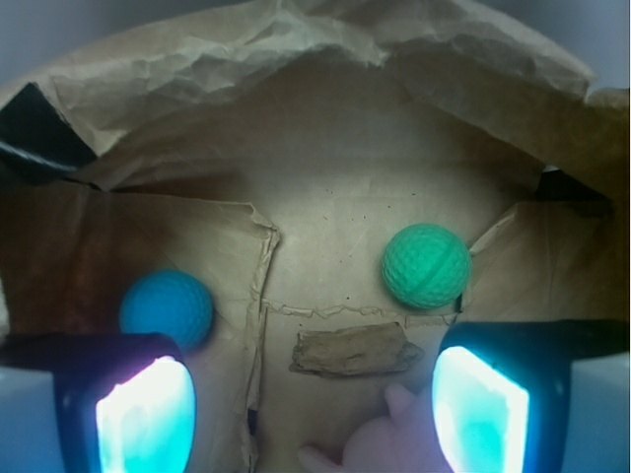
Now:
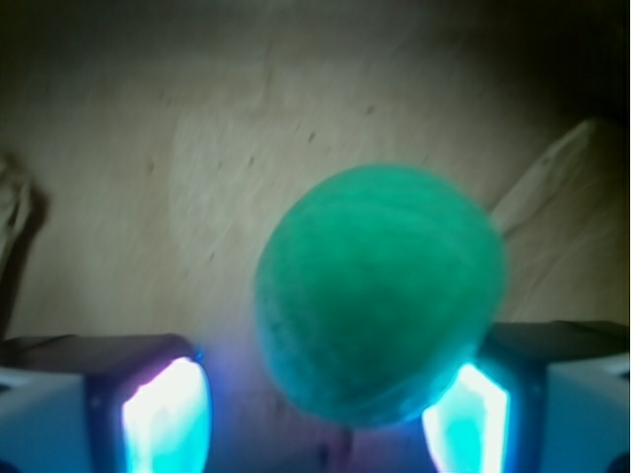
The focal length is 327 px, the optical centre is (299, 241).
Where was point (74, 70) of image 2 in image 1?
[285, 182]
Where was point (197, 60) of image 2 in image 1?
[336, 178]
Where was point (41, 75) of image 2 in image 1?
[270, 184]
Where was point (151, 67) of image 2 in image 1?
[318, 181]
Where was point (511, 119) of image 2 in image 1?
[465, 195]
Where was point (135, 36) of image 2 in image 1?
[310, 168]
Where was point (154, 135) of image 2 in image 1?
[322, 210]
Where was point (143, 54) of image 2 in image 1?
[314, 176]
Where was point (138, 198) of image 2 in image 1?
[319, 235]
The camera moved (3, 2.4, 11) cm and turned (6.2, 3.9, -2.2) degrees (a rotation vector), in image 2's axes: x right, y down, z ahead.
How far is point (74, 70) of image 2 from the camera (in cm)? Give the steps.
Match in image 1: (285, 182)
Lens distortion: too large to triangulate
Depth: about 6.6 cm
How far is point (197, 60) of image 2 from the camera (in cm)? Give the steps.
Match in image 1: (336, 178)
Lens distortion: small
Without the rotation = (336, 178) rotated by (-6.2, -3.9, 2.2) degrees = (315, 215)
Shift in y = 215 - 60 = 155 px
Pixels from centre = 215 - 241 = -26 px
Depth = (focal length * move down - pixels from centre * move ahead) / shift = (327 * 2.4 - (-26) * 11) / 155 = (784.8 - (-286)) / 155 = 1070.8 / 155 = 6.9 cm
